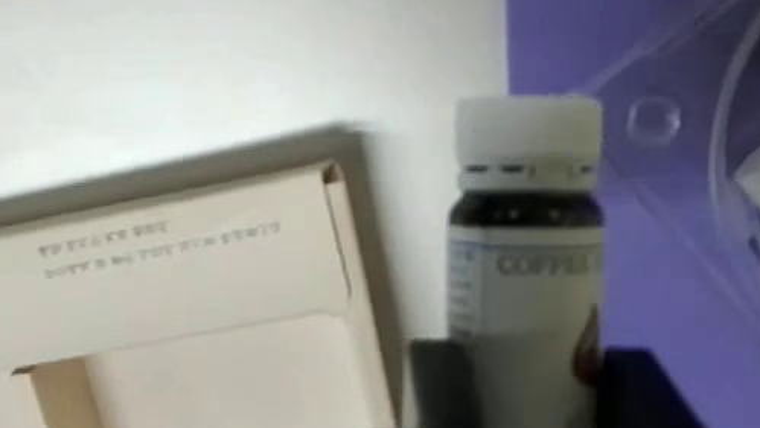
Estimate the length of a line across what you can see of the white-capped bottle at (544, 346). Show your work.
True size ≈ 2.0 cm
Endpoints: (465, 345), (596, 348)
Size in the image = √((596 - 465)² + (348 - 345)²) = 131 px
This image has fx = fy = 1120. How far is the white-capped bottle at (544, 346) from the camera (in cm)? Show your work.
Distance from the camera = focal length × true size / size in the image = 1120 × 2.0 / 131 = 17.1 cm
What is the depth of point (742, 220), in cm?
28.8
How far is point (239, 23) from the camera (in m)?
0.285
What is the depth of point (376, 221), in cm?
29.9
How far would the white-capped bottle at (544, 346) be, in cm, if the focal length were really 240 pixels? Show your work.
Distance from the camera = focal length × true size / size in the image = 240 × 2.0 / 131 = 3.7 cm
